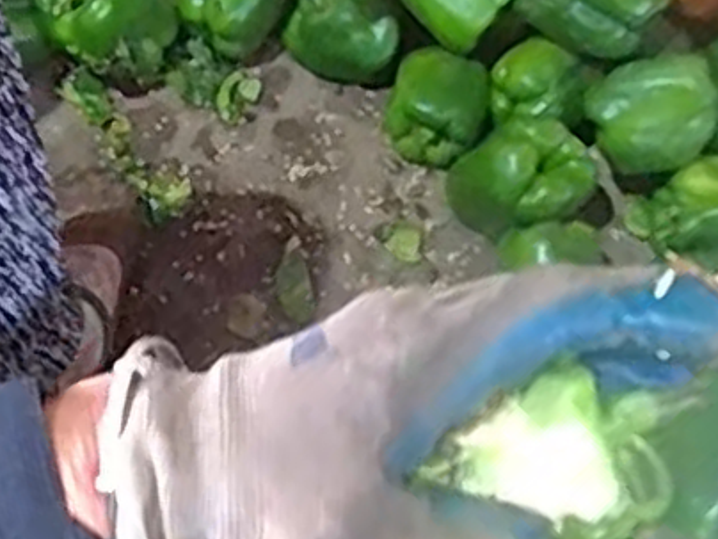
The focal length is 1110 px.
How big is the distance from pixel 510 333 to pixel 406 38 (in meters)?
0.67

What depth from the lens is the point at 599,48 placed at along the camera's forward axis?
86.8 cm

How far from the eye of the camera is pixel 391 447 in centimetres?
29.2

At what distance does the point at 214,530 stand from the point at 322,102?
68.2 centimetres

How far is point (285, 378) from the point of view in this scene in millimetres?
298

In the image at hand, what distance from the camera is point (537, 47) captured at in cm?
89.6

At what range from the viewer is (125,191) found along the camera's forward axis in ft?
2.79

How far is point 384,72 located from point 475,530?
26.67 inches

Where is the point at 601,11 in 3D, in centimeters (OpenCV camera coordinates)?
(18.1, -19.5, 85.5)

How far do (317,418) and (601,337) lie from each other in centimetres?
7.5

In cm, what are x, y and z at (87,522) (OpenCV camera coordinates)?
(-7.2, 6.7, 29.4)

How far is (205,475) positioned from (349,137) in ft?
2.17

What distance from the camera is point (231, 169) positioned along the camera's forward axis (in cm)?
90.3

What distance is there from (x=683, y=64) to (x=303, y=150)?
11.73 inches

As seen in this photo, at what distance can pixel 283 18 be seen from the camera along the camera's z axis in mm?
946

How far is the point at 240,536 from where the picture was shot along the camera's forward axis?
0.956 ft

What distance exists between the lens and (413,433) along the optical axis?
0.958 feet

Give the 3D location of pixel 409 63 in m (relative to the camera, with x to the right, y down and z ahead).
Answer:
(0.041, -0.166, 0.898)
